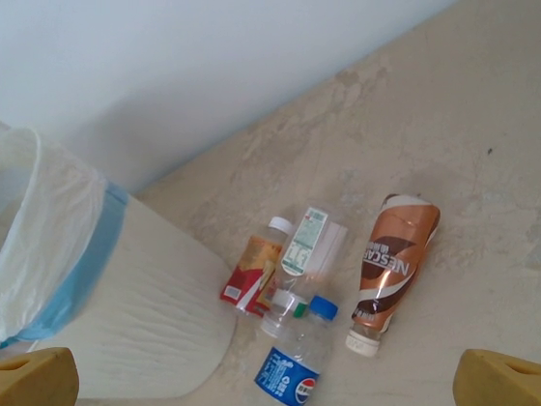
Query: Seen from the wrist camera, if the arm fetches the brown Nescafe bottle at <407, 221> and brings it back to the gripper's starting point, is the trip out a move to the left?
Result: no
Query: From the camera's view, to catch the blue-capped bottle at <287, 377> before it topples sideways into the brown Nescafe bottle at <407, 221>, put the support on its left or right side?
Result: right
